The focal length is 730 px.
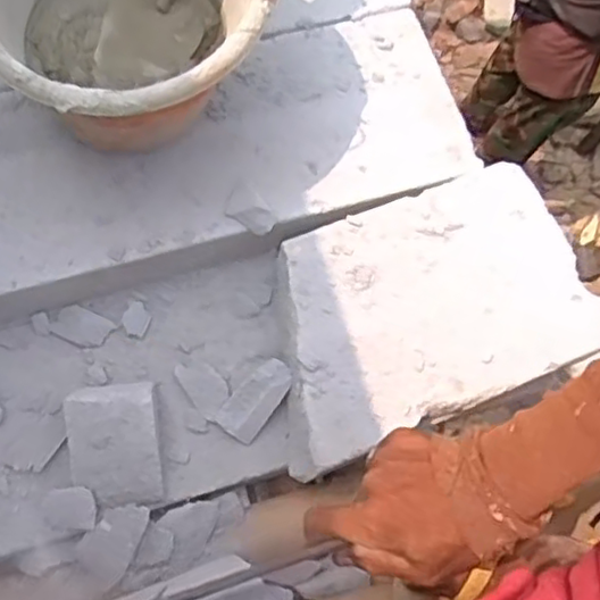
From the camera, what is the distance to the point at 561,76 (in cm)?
219.0

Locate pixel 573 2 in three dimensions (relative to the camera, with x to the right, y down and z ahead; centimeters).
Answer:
(72.1, -78.8, 197.2)

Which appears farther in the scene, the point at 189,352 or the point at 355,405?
the point at 189,352

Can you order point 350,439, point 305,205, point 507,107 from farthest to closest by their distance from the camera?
1. point 507,107
2. point 305,205
3. point 350,439

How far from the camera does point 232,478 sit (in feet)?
2.168

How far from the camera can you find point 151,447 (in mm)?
626

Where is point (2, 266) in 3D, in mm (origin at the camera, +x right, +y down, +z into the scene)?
(-263, -30, 631)

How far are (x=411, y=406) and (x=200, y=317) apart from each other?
21.8cm

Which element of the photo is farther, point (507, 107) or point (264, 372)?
point (507, 107)

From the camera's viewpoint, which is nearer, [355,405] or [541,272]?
[355,405]

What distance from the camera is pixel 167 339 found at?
27.51 inches

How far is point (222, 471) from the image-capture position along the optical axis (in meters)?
0.661

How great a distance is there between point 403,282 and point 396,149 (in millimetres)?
141

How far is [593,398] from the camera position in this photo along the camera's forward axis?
0.409 meters

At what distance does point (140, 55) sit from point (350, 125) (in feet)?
0.696

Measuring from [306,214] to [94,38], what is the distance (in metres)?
0.250

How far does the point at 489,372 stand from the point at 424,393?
0.061 metres

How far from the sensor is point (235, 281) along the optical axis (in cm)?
71.2

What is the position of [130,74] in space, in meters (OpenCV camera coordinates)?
(-0.153, -0.203, 0.644)

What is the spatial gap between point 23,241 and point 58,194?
5.3cm

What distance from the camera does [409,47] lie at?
75.0 cm

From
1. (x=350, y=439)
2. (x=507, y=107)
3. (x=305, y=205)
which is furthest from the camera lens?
(x=507, y=107)

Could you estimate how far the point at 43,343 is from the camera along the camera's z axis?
679mm
